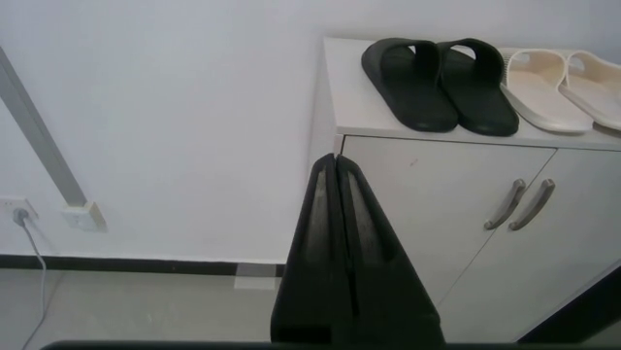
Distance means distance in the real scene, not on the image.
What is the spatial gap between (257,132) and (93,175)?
411mm

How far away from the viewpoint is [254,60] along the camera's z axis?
58.5cm

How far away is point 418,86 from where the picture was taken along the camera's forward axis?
38.4 centimetres

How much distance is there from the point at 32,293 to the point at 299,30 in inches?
41.32

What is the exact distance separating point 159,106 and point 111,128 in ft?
0.413

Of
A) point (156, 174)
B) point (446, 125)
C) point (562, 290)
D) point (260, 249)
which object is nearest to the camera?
point (446, 125)

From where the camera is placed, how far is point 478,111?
1.169 ft

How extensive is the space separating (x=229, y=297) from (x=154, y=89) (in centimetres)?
64.5

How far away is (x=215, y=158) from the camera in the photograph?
72.2 cm

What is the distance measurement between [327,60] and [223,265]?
0.747 meters

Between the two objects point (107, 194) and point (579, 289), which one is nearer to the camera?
point (579, 289)

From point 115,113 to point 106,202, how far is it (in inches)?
11.01

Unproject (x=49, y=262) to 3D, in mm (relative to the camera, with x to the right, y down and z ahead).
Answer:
(-771, 250, 949)

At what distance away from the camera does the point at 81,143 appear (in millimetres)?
685

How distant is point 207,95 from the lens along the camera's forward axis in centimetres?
62.3

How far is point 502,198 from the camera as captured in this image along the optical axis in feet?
1.373

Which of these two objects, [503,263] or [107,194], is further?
[107,194]

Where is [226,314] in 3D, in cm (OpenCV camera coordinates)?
(-23.8, 40.1, 93.8)

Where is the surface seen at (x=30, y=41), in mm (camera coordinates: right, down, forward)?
(-480, -238, 551)

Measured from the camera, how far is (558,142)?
0.362m

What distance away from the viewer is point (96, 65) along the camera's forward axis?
22.84 inches

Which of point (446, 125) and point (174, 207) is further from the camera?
point (174, 207)

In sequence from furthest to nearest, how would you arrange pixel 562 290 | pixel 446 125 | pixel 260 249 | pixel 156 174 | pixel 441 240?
pixel 260 249
pixel 156 174
pixel 562 290
pixel 441 240
pixel 446 125
